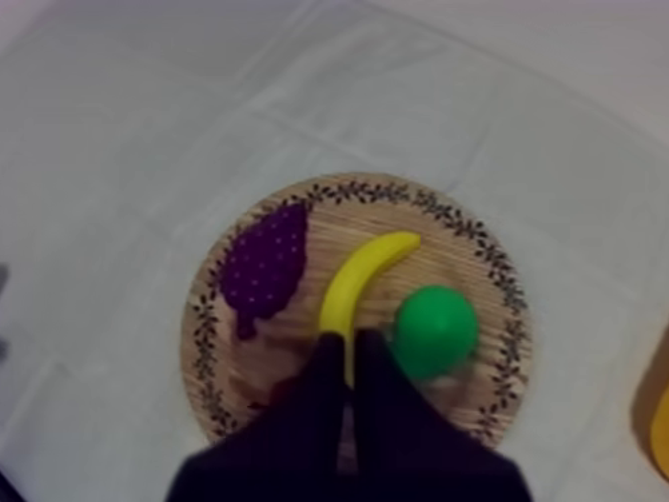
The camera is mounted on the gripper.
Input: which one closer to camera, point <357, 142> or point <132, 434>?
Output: point <132, 434>
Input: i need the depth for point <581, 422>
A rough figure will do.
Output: 401 millimetres
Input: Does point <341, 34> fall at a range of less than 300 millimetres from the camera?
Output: nope
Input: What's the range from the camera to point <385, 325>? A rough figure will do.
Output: 444 millimetres
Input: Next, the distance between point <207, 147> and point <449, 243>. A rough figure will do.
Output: 266 millimetres
